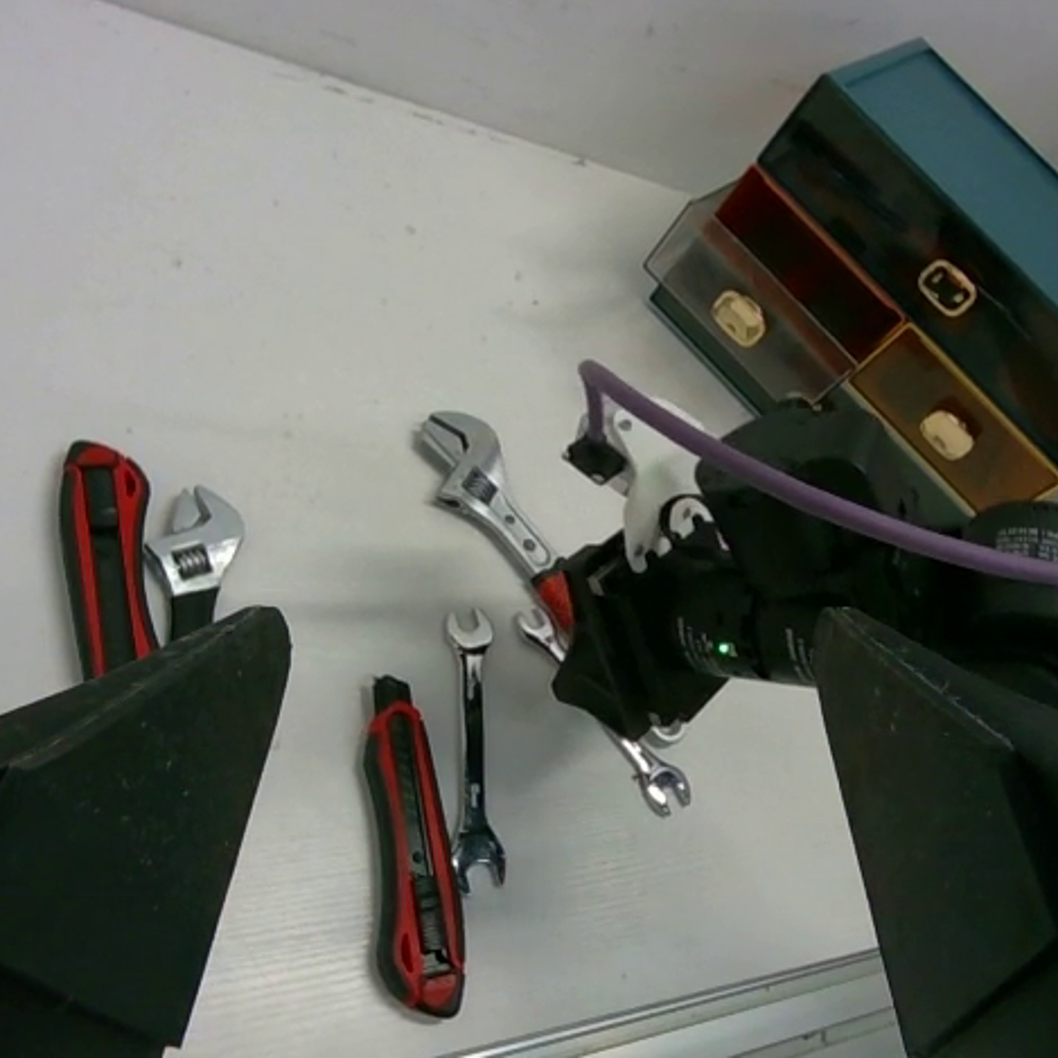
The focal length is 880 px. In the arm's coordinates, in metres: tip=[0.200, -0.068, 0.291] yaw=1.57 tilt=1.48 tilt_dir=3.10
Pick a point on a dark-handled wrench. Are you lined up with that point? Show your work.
Dark-handled wrench: at (659, 781)
Spot straight below the gripper: (235, 916)
Gap right in the image ≈ 0.220 m
Gap up in the image ≈ 0.093 m
Image right, in the arm's axes = (cos(yaw), sin(yaw)) = (cos(1.57), sin(1.57)) = (0.001, 1.000)
Image up, in the arm's axes = (-sin(yaw), cos(yaw)) = (-1.000, 0.001)
Move = gap right × image right + gap up × image up = 0.220 × (0.001, 1.000) + 0.093 × (-1.000, 0.001) = (-0.093, 0.220) m
Goal = tip + move = (0.200, -0.068) + (-0.093, 0.220) = (0.107, 0.152) m
Distance to move = √((-0.093)² + 0.220²) = 0.239 m
Lined up (within 0.02 m)? 0.239 ≥ 0.02, so no
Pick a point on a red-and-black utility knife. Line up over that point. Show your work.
Red-and-black utility knife: at (420, 921)
Spot straight below the gripper: (235, 916)
Gap right in the image ≈ 0.078 m
Gap up in the image ≈ 0.002 m
Image right, in the arm's axes = (cos(yaw), sin(yaw)) = (cos(1.57), sin(1.57)) = (0.001, 1.000)
Image up, in the arm's axes = (-sin(yaw), cos(yaw)) = (-1.000, 0.001)
Move = gap right × image right + gap up × image up = 0.078 × (0.001, 1.000) + 0.002 × (-1.000, 0.001) = (-0.002, 0.078) m
Goal = tip + move = (0.200, -0.068) + (-0.002, 0.078) = (0.198, 0.010) m
Distance to move = √((-0.002)² + 0.078²) = 0.078 m
Already lined up (within 0.02 m)? 0.078 ≥ 0.02, so no
